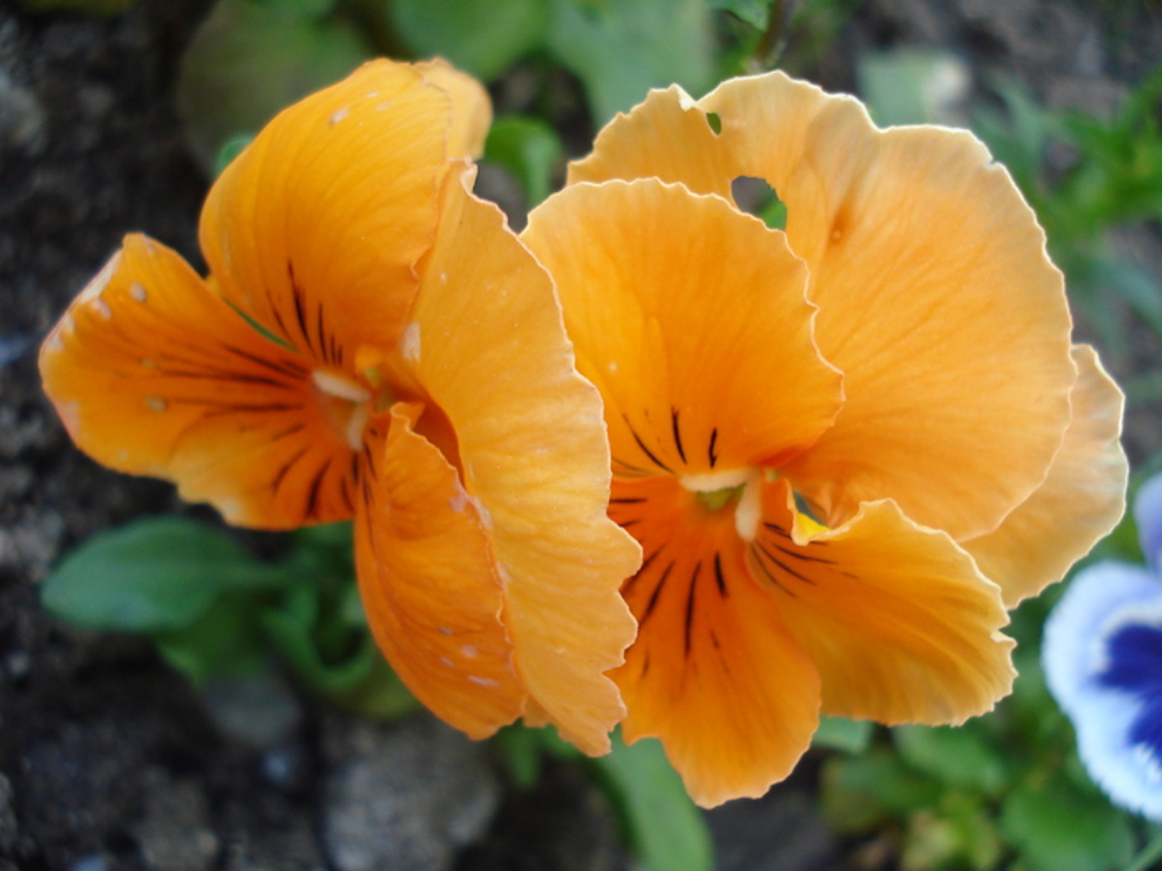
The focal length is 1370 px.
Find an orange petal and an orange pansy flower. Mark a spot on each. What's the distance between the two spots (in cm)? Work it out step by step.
Orange petal: at (527, 462), depth ≈ 9.1 cm
Orange pansy flower: at (822, 417), depth ≈ 9.7 cm
Gap across the image ≈ 2.1 cm
Depth gap = 9.7 - 9.1 = 0.6 cm
Total distance = sqrt(gap across the image^2 + depth gap^2) = sqrt(2.1^2 + 0.6^2) = 2.2 cm
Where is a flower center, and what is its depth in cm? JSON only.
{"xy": [731, 491], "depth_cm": 11.2}
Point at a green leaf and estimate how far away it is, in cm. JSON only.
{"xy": [151, 576], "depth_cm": 15.8}
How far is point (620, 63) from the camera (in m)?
0.179
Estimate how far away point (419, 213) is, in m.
0.096
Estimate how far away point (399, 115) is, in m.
0.100
